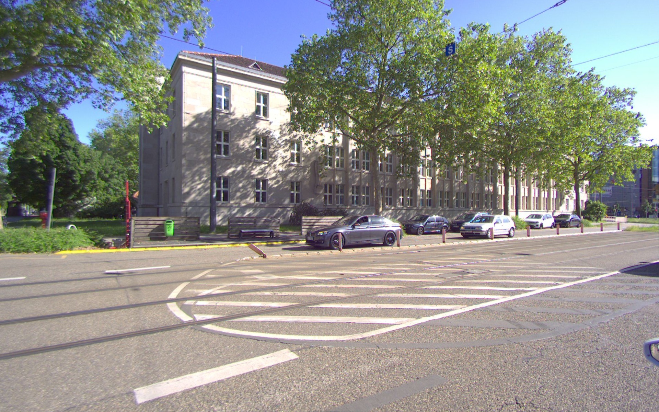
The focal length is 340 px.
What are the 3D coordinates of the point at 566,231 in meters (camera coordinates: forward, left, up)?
(23.83, -16.56, -1.55)

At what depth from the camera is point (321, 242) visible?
14.4 metres

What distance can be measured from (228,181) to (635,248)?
80.6 ft

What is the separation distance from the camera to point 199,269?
28.9 feet

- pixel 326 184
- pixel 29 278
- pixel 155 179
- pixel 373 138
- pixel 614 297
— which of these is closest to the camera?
pixel 614 297

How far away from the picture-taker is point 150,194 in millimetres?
34500

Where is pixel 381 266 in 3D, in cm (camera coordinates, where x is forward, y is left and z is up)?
(931, -136, -153)

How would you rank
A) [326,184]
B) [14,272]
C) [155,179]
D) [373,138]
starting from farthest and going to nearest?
[155,179]
[326,184]
[373,138]
[14,272]

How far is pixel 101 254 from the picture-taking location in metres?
13.1

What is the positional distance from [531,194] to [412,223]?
41096 millimetres

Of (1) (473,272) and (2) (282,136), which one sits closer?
(1) (473,272)

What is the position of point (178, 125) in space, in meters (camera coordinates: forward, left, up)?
(25.08, 11.37, 5.93)

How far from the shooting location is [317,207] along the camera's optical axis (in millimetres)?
31469

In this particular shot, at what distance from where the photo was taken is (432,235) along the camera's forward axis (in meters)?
21.6

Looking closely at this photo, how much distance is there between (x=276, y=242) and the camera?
1781 cm

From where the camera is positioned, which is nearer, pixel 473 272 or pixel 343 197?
pixel 473 272

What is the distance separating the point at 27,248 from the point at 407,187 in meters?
33.3

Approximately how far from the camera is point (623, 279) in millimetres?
7595

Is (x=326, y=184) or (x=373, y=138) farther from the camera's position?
(x=326, y=184)

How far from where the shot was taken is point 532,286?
6.88 metres

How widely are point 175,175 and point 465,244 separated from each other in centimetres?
2167

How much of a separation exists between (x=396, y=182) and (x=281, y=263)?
2909cm

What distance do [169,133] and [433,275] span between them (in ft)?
89.7
